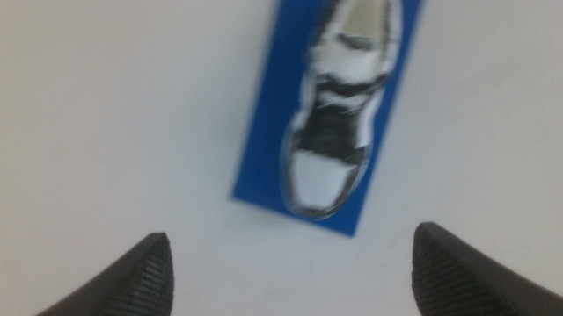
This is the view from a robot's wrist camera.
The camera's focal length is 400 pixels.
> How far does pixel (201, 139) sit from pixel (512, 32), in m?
Around 0.231 m.
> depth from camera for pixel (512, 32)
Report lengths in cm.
27.0 cm or so.
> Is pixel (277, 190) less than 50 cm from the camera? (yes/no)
yes
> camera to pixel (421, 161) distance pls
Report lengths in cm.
28.4 cm.
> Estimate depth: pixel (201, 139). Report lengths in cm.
Its depth is about 30.3 cm.
